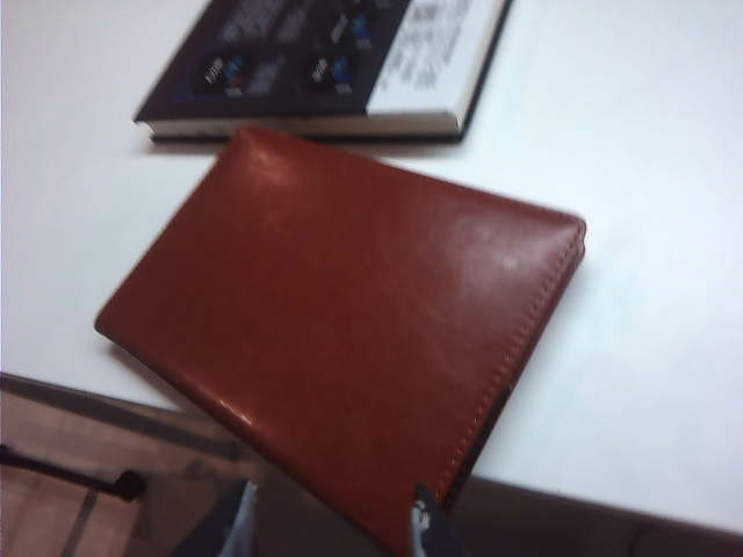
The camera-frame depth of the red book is 223 mm.
